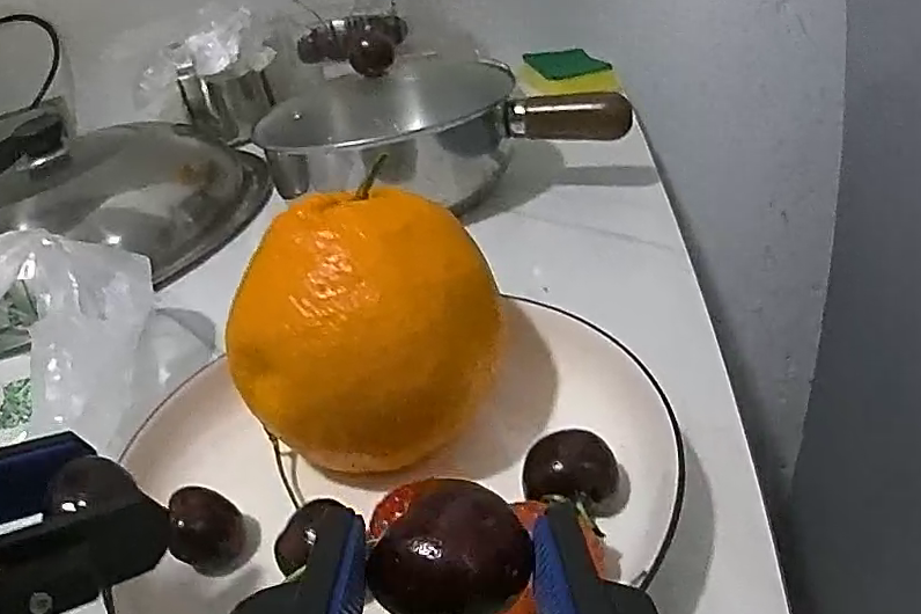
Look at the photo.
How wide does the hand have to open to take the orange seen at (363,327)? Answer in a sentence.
I'd put it at 8.5 centimeters.

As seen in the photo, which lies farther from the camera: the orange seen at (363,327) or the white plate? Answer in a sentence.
The white plate sits farther back.

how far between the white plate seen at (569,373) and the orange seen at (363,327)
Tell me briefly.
Just about 9.1 centimeters.

